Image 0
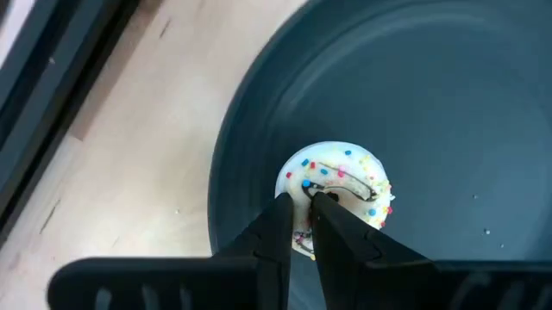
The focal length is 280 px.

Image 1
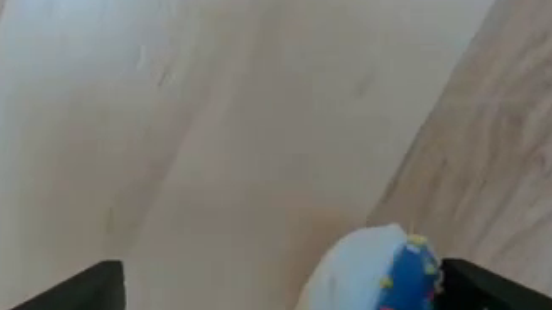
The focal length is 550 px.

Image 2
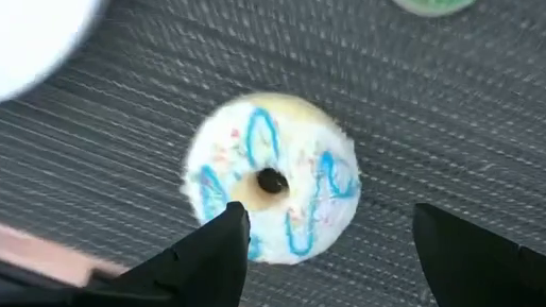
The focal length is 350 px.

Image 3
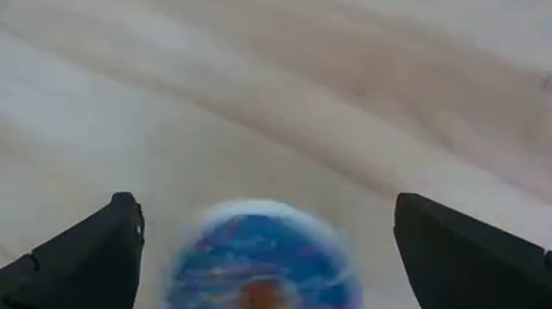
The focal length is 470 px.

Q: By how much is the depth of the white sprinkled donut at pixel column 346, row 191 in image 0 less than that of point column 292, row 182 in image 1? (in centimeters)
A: 2.5 centimeters
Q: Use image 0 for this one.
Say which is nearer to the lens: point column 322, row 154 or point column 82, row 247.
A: point column 322, row 154
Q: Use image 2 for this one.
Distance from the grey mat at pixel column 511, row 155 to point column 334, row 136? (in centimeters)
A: about 9.2 centimeters
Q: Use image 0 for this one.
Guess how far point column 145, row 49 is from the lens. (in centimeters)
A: about 10.4 centimeters
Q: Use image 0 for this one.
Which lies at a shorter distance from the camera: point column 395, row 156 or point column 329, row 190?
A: point column 329, row 190
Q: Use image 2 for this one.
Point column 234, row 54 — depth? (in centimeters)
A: about 16.9 centimeters
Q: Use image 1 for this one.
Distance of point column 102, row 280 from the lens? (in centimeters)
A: about 9.2 centimeters
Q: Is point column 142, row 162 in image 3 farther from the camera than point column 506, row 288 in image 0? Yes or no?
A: yes
